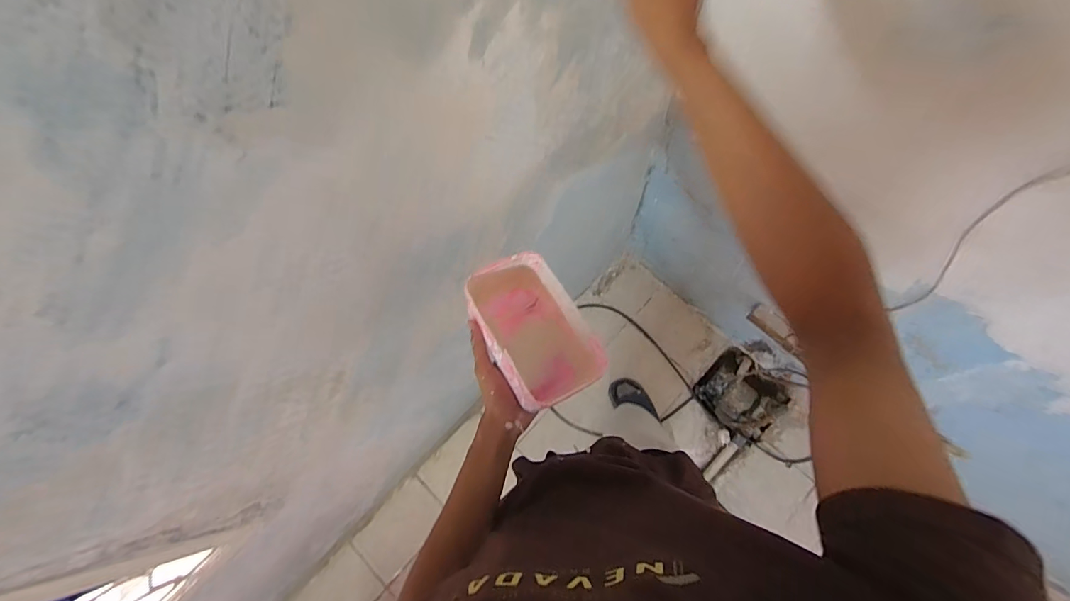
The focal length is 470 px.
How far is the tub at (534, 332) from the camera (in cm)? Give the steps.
Edge pixels: (492, 263), (573, 395)
Real size ≈ 20.0 cm
Size in the image = √((573 - 492)² + (395 - 263)²) = 155 px
Depth = focal length · real size / size in the image = 470 · 20.0 / 155 = 60.6 cm
